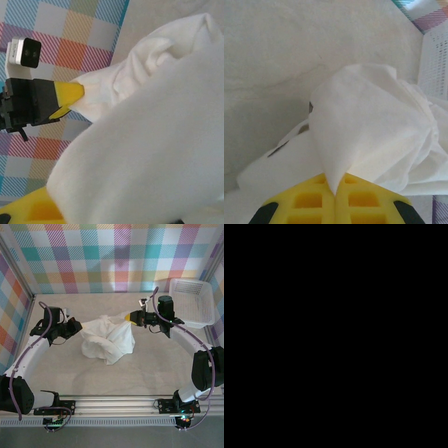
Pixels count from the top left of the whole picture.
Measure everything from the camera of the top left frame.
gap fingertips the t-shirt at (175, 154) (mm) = 38
